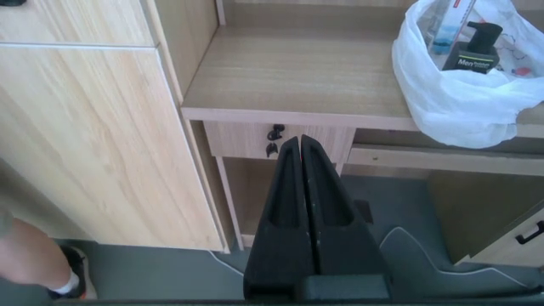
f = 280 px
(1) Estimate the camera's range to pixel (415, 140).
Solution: 0.587 m
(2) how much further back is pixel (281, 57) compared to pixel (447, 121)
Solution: 0.172 m
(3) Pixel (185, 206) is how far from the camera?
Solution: 0.736 m
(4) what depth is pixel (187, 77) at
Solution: 0.515 m
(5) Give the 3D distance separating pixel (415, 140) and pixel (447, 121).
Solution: 0.168 m
